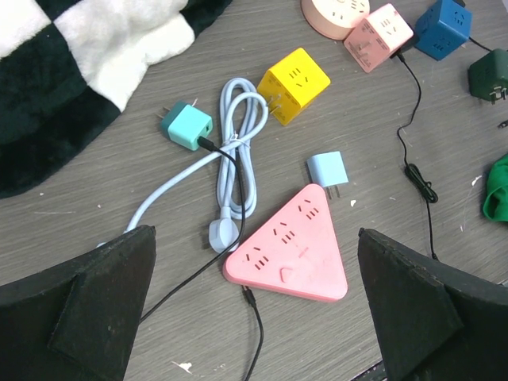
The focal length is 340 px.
If x increases rightward in the image, is the image x of the teal adapter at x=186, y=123 minus the image x of the pink triangular power strip positive or negative?
negative
After rotating the image a quarter turn to the left, would the pink triangular power strip sit below or above the teal adapter?
above
